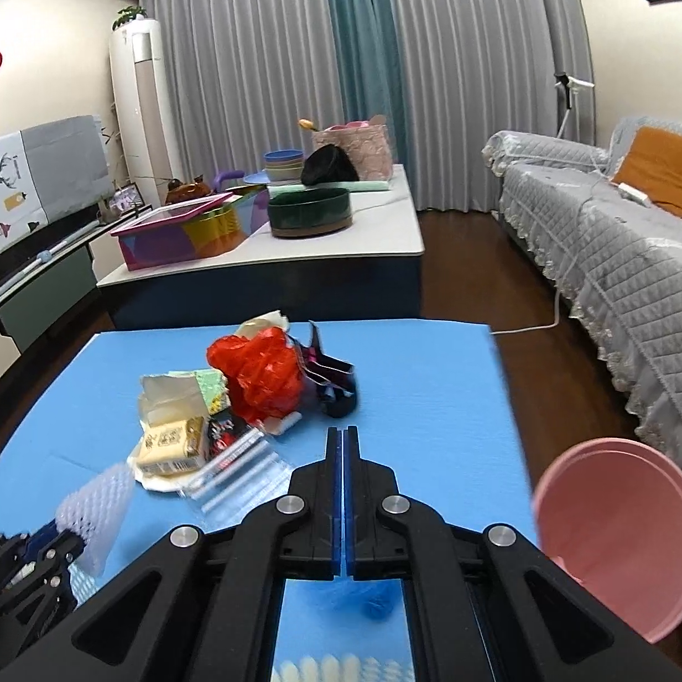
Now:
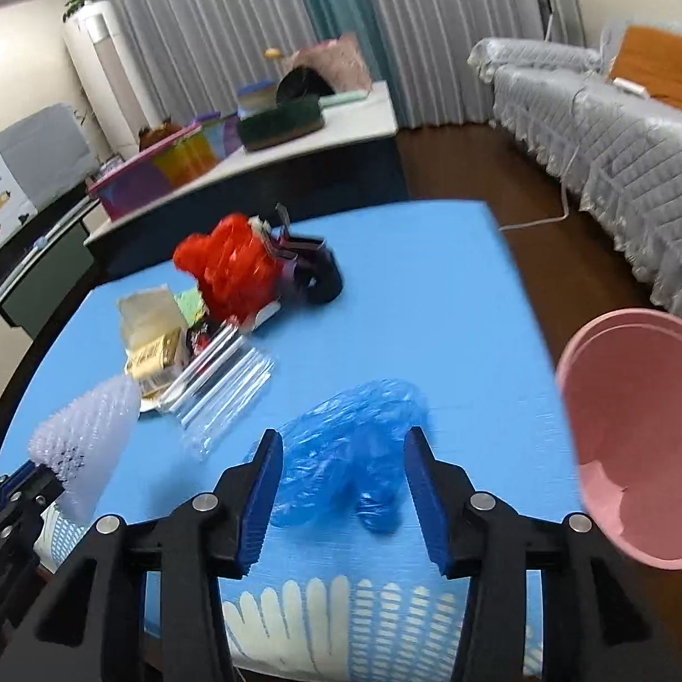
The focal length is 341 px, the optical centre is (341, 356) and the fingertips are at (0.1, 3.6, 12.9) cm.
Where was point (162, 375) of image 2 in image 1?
[184, 461]
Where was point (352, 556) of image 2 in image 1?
[361, 640]
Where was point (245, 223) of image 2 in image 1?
[281, 338]
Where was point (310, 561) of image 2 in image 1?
[326, 642]
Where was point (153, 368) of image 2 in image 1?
[176, 454]
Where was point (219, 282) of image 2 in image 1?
[252, 389]
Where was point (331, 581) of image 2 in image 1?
[343, 658]
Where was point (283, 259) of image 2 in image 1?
[312, 376]
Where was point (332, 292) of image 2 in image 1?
[349, 408]
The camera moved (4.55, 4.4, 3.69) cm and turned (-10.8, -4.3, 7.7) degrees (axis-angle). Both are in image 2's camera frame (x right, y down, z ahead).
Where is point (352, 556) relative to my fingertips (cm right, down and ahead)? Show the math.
Match in image 1: (361, 640)
Lens distortion: too large to triangulate
Depth by eye ≈ 16.6 cm
Right of the camera ≈ 0.6 cm
Down from the camera ≈ 11.2 cm
From the fingertips = (right, down, depth) − fingertips = (0.6, 11.2, 16.6) − (0.1, 3.6, 12.9) = (0.5, 7.6, 3.7) cm
Between the fingers? no
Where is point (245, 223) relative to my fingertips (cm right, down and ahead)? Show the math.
Match in image 1: (281, 338)
Lens distortion: too large to triangulate
Depth by eye ≈ 26.9 cm
Right of the camera ≈ -8.3 cm
Down from the camera ≈ -11.4 cm
From the fingertips = (right, down, depth) − fingertips = (-8.3, -11.4, 26.9) − (0.1, 3.6, 12.9) = (-8.4, -15.0, 14.0) cm
Between the fingers? no
